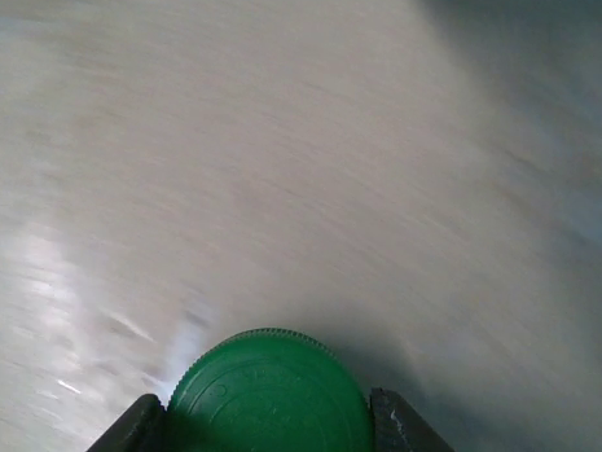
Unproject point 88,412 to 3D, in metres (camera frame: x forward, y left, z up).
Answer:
(0.113, 0.049, -0.043)

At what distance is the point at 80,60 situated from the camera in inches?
5.22

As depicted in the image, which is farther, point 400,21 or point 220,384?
point 400,21

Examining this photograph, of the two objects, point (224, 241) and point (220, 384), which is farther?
point (224, 241)

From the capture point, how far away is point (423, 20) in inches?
5.19

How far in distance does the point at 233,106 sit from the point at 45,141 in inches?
1.96

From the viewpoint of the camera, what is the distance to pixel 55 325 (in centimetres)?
11.7

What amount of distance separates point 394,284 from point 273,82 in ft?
0.191

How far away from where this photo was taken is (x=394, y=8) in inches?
5.23

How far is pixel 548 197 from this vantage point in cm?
12.1

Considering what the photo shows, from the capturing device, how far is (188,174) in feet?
0.409

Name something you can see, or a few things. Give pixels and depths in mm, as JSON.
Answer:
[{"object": "dark green cap", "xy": [268, 444], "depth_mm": 86}]

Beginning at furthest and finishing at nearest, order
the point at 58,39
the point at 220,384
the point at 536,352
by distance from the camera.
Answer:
the point at 58,39 → the point at 536,352 → the point at 220,384

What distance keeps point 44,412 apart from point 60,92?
8.1 centimetres

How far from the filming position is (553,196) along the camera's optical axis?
12.1 cm

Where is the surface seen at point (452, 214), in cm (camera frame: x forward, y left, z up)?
(12.1, -3.5, 0.3)

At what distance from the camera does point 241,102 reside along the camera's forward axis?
12.9 centimetres
